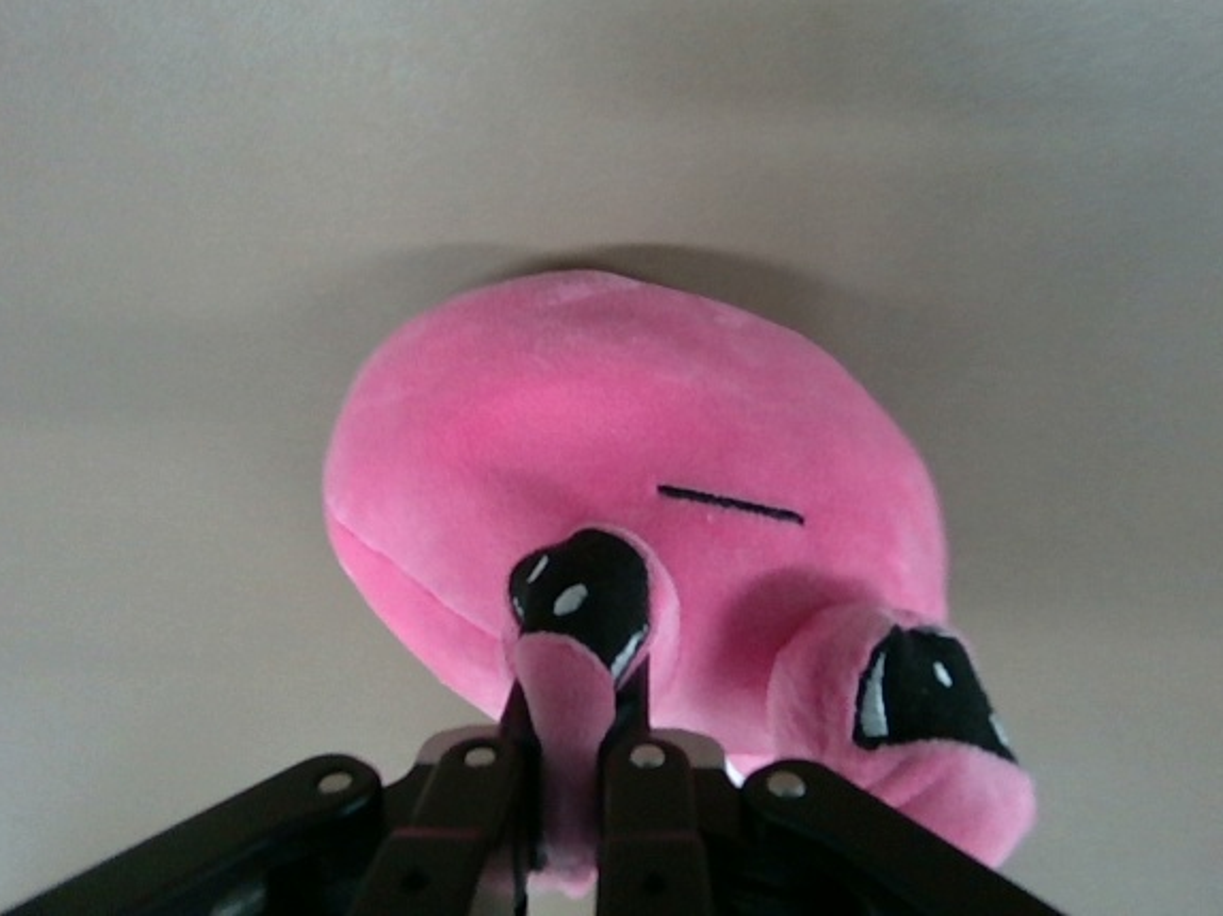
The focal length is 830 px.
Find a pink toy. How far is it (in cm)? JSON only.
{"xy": [593, 473], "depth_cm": 18.7}
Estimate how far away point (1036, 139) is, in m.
0.271
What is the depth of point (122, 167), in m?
0.269
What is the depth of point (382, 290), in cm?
29.0
